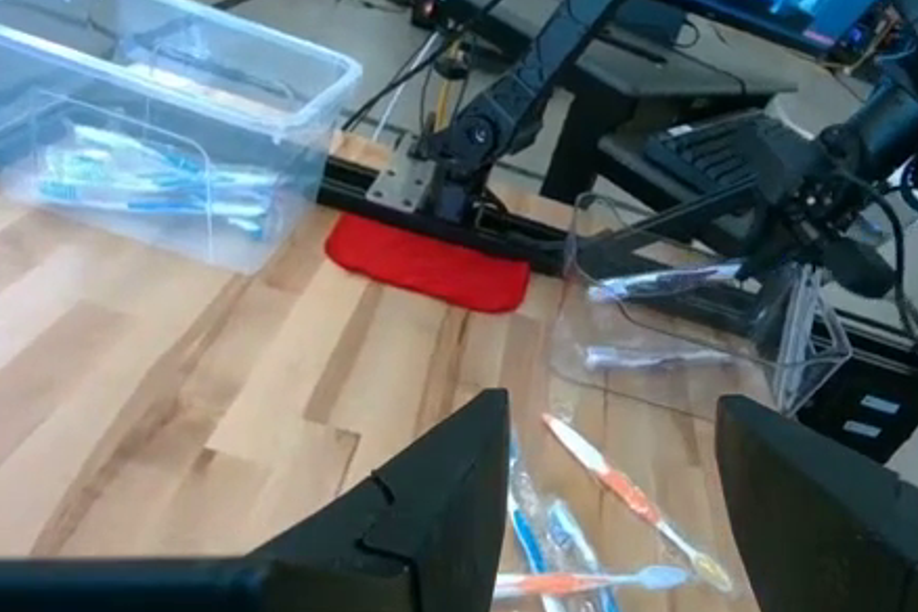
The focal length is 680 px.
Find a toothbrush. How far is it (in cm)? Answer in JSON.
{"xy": [585, 453], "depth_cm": 51.7}
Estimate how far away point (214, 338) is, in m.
0.492
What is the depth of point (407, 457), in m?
0.081
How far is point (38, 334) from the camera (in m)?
0.443
